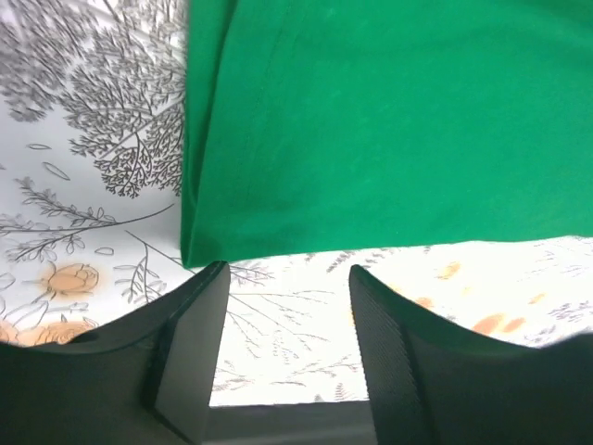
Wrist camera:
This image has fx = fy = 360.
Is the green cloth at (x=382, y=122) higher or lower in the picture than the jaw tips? In the picture, the green cloth at (x=382, y=122) appears higher than the jaw tips.
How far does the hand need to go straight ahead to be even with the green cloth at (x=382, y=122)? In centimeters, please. 4.9cm more.
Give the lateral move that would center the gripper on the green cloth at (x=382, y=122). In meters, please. 0.040m to the right to line up with the green cloth at (x=382, y=122).
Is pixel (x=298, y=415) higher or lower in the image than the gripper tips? Pixel (x=298, y=415) is lower in the image.
